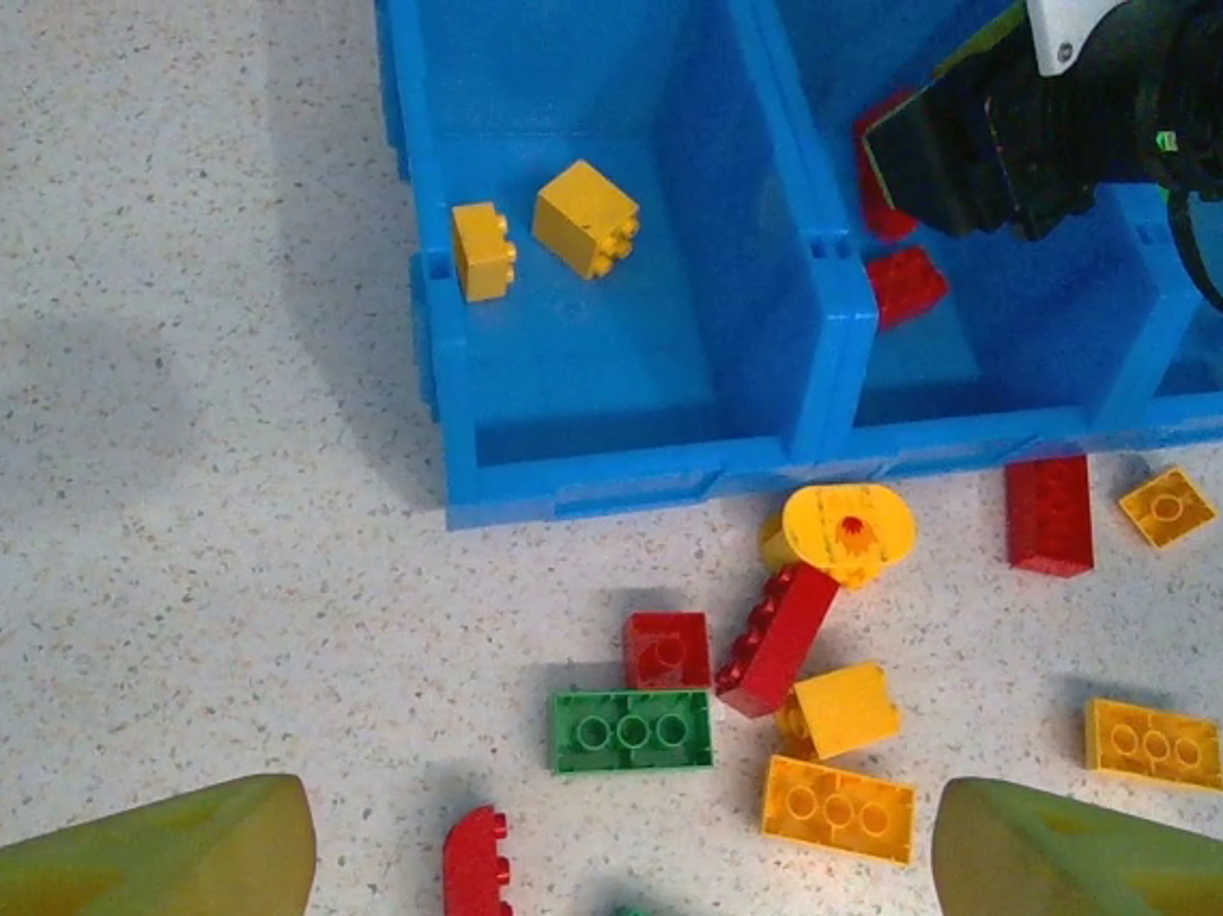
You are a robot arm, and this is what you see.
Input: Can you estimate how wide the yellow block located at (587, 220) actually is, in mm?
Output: 50
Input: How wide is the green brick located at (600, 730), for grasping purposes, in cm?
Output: 3.0
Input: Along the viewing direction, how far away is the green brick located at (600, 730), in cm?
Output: 33.8
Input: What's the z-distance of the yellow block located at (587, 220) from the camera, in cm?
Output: 39.6
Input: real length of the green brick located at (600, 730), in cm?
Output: 6.4
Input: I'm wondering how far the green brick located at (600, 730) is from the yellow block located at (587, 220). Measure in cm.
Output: 23.4
